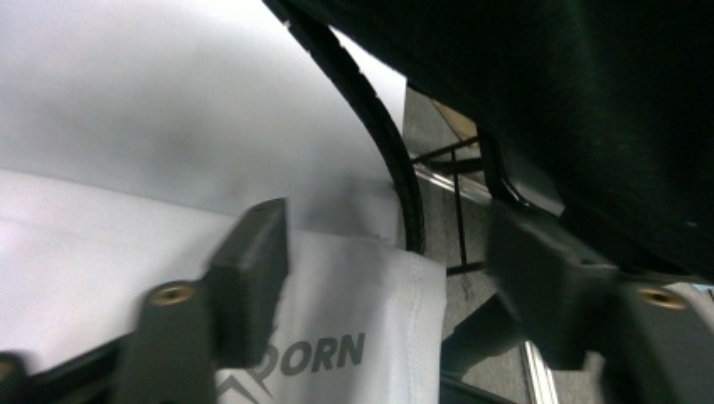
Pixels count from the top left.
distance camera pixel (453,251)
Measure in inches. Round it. roughly 44 inches
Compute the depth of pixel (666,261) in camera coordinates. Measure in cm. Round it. roughly 14 centimetres
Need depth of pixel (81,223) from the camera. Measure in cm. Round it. roughly 11 centimetres
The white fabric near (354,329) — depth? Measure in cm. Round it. roughly 13 centimetres
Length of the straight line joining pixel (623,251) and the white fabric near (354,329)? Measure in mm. roughly 116 millimetres
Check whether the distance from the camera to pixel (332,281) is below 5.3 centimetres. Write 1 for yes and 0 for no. 0
